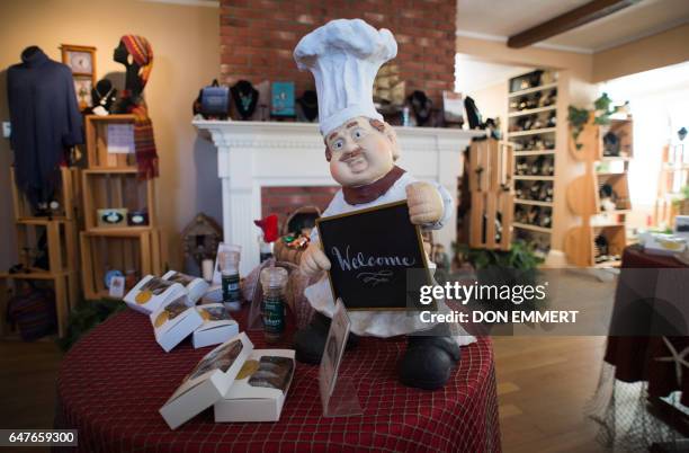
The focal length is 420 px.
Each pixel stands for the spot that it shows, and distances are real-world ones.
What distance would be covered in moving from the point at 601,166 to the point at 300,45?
4510 mm

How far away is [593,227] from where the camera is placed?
4.46 metres

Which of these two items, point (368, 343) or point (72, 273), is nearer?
point (368, 343)

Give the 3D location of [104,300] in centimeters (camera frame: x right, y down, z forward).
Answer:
(-152, 47, 264)

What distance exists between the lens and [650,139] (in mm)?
3652

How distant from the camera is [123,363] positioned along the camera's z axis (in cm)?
89

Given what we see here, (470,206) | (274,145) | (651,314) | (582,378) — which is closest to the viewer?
(651,314)

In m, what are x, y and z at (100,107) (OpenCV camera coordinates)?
(-1.69, -0.83, 2.90)

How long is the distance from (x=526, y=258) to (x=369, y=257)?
3.06 meters

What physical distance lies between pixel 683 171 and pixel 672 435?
1.72 meters

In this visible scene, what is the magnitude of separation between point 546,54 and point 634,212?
192 centimetres

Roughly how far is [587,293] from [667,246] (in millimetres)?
379

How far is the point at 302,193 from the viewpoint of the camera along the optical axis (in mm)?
2787

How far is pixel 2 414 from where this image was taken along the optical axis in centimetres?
189

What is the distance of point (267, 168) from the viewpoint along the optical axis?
104 inches

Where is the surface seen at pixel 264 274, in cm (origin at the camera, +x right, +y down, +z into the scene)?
(-21, 12, 106)

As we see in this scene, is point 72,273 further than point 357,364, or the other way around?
point 72,273

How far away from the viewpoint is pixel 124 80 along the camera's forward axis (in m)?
3.08

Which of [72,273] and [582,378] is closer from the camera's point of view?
[582,378]

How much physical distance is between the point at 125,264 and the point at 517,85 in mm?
4869

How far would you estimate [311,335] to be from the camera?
0.91 metres

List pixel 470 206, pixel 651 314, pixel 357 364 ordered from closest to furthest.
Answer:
pixel 357 364, pixel 651 314, pixel 470 206

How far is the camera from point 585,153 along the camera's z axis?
4.46 meters
